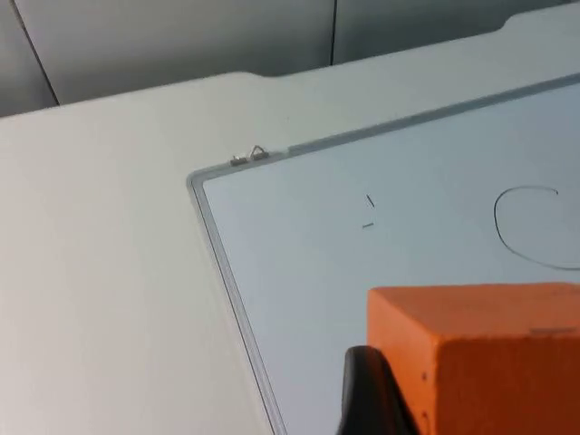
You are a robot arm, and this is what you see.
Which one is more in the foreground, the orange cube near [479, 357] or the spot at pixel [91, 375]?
the orange cube near [479, 357]
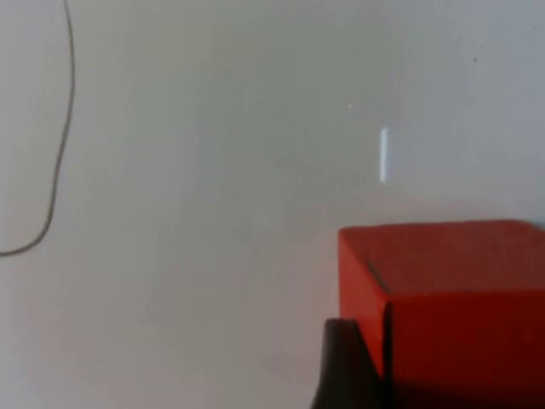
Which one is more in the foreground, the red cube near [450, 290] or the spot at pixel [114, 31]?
the red cube near [450, 290]
